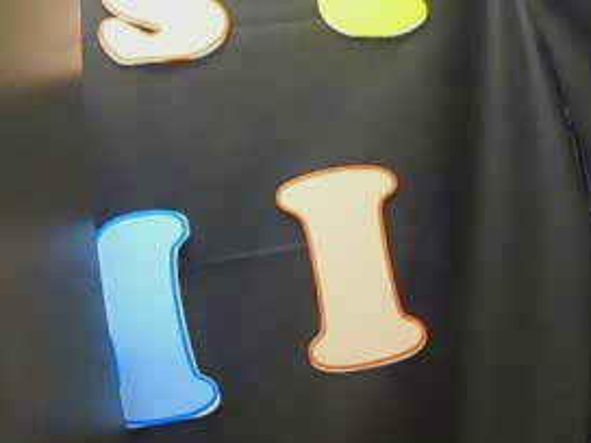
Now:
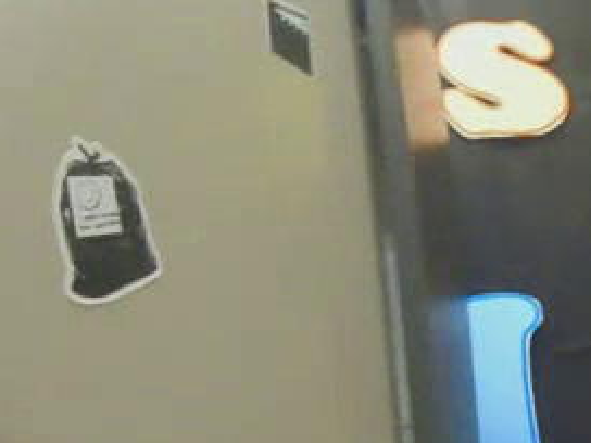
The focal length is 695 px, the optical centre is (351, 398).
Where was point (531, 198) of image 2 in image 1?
[180, 119]
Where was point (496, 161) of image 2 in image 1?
[146, 85]
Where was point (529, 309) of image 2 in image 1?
[177, 225]
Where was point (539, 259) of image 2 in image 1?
[186, 176]
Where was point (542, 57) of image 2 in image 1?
out of view
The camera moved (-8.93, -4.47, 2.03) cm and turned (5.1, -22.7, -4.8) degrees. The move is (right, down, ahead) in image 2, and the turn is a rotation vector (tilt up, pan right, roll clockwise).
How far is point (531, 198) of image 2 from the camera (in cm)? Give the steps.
Same point in image 1: (180, 119)
Lens distortion: too large to triangulate
Estimated depth ≈ 91.7 cm
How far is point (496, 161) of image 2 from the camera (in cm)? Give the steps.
Same point in image 1: (146, 85)
Lens distortion: too large to triangulate
Estimated depth ≈ 93.2 cm
